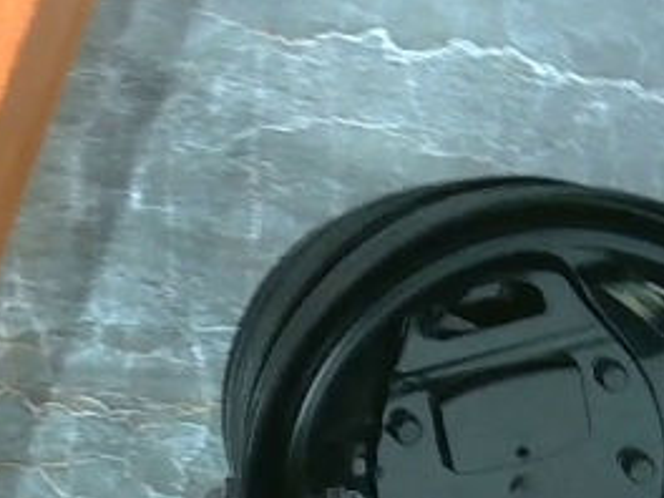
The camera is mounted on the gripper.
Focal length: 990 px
viewer distance to pixel (x=3, y=401): 21.6 centimetres
more distant: pixel (x=179, y=423) or pixel (x=539, y=257): Pixel (x=179, y=423)
closer one (pixel (x=36, y=489), pixel (x=18, y=49)): Pixel (x=18, y=49)
distance from camera to pixel (x=116, y=491): 21.8 centimetres
